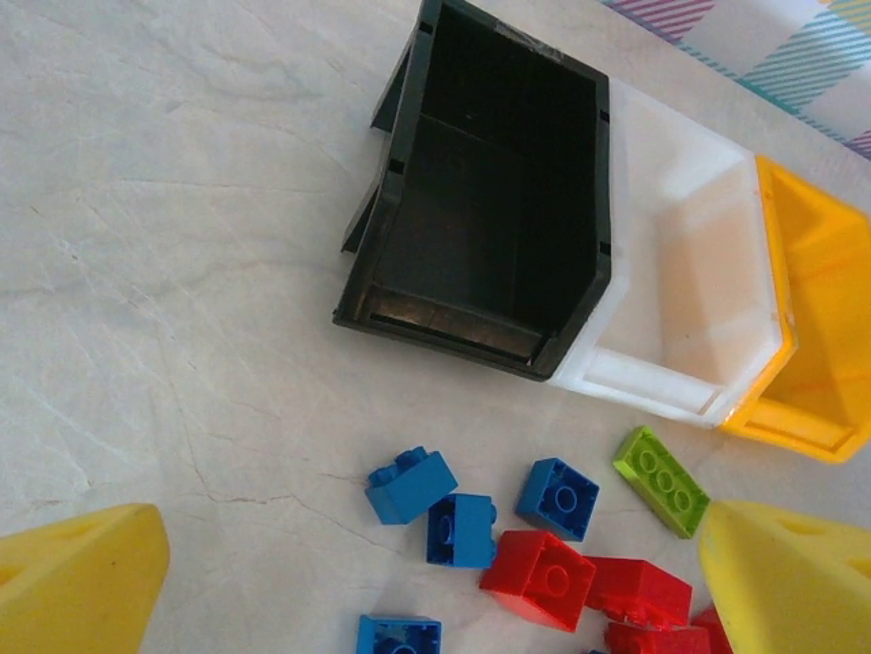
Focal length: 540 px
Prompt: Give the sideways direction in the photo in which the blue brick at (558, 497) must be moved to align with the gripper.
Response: left

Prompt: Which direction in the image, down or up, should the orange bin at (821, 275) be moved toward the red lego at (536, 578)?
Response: down

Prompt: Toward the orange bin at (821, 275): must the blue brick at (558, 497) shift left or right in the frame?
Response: right

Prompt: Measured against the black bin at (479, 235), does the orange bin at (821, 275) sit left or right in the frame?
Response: right

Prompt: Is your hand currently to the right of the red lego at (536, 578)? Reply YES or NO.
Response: NO

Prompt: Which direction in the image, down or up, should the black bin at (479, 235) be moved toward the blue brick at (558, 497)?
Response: down

